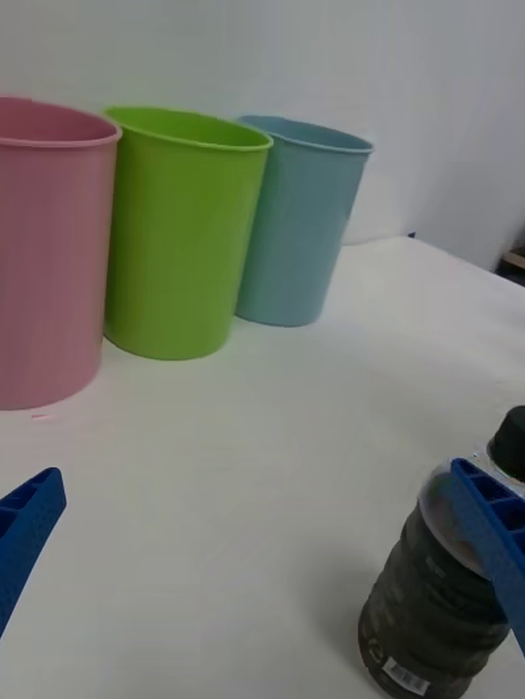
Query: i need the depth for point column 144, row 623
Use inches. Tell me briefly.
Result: Somewhere near 12 inches.
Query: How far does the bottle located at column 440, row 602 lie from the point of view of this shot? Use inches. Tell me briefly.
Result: Roughly 10 inches from the viewpoint.
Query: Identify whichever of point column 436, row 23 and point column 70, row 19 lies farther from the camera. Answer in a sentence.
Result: I'd go with point column 436, row 23.
